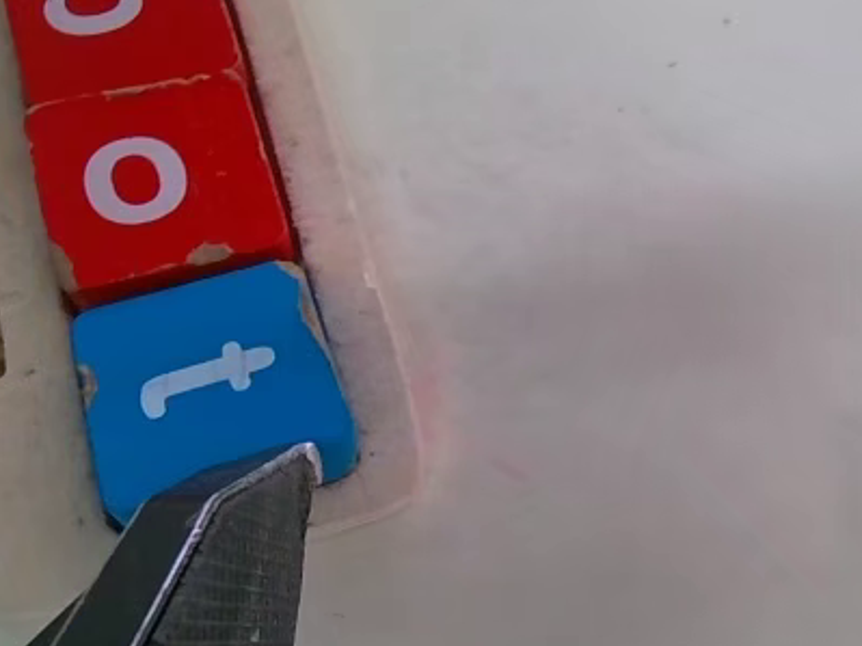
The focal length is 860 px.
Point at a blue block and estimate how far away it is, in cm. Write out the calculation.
Position in the image: (210, 372)
Edges: (86, 415), (332, 366)
Size in pixels = √((332 − 86)² + (415 − 366)²) = 251 px
True size ≈ 3.2 cm
Depth = focal length × true size / size in pixels = 860 × 3.2 / 251 = 11.0 cm
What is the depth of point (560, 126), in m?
0.15
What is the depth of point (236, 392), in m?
0.11
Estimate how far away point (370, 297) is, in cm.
12.8
